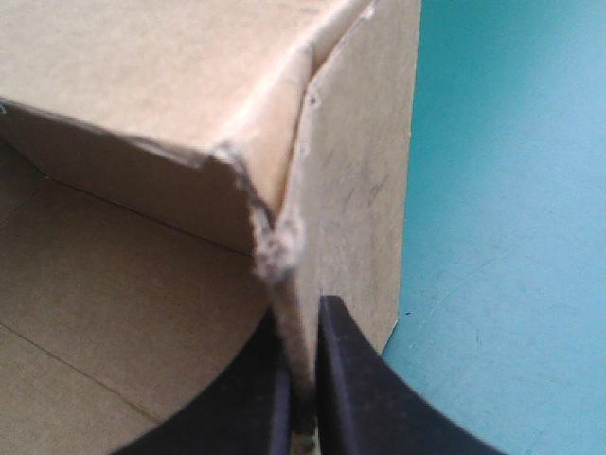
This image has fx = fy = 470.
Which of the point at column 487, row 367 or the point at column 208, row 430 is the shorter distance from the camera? point at column 208, row 430
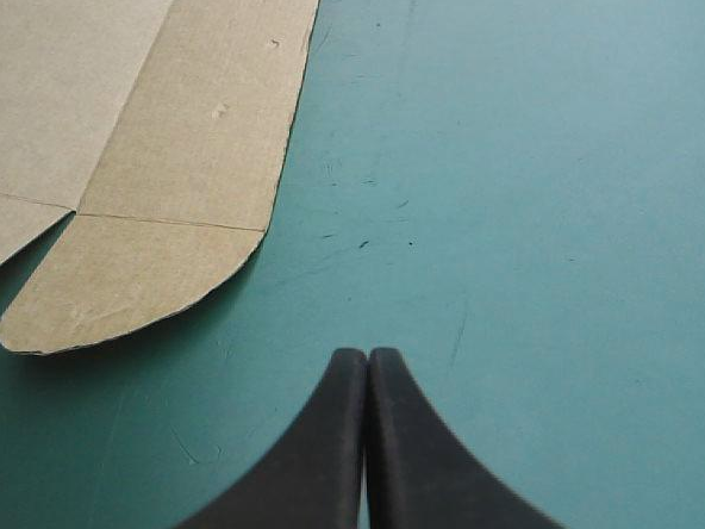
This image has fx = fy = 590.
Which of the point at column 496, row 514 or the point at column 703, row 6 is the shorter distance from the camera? point at column 496, row 514
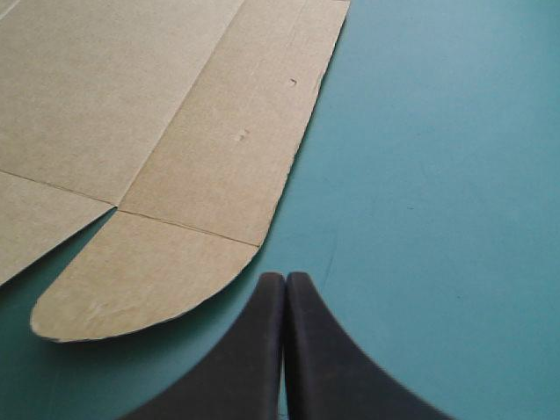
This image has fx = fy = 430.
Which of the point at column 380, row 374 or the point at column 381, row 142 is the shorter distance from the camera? point at column 380, row 374
